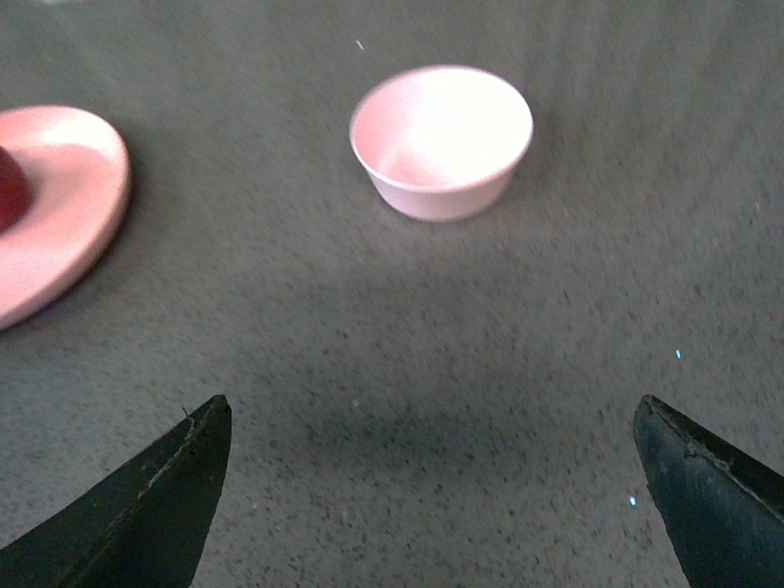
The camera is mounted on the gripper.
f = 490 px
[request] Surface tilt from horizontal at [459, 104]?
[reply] 69 deg
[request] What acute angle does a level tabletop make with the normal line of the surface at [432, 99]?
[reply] 21 deg
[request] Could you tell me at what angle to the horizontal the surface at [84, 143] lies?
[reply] 45 deg
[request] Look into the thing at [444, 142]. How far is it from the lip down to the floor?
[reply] 42mm
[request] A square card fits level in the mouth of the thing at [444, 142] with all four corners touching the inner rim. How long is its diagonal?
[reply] 115mm
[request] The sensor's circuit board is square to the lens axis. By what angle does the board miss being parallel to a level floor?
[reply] 33 deg
